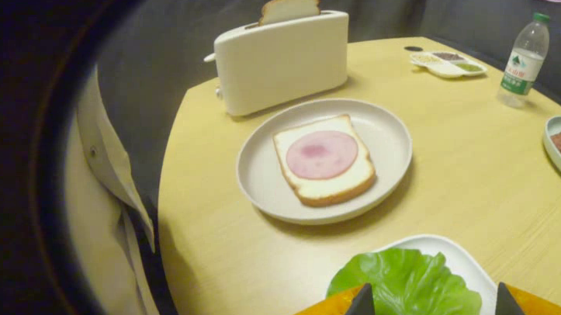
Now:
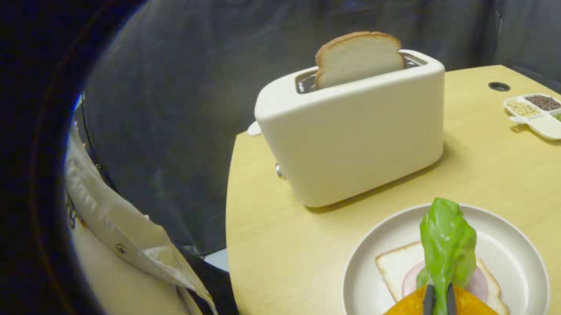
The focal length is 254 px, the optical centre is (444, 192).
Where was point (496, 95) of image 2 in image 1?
[408, 53]
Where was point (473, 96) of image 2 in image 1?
[388, 54]
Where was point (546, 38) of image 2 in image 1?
[463, 12]
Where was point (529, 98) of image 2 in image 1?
[435, 54]
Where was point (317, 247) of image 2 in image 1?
[236, 145]
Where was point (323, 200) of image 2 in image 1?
[246, 109]
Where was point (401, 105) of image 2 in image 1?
[313, 36]
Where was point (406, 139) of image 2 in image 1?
[315, 63]
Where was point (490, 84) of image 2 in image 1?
[406, 47]
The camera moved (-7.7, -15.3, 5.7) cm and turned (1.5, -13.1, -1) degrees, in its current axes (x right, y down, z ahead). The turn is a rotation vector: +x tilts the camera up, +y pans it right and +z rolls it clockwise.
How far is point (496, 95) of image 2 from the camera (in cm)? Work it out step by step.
Match in image 1: (408, 53)
Lens distortion: too large to triangulate
Estimated depth ≈ 53.9 cm
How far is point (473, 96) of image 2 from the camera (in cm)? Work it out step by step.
Match in image 1: (388, 54)
Lens distortion: too large to triangulate
Estimated depth ≈ 53.1 cm
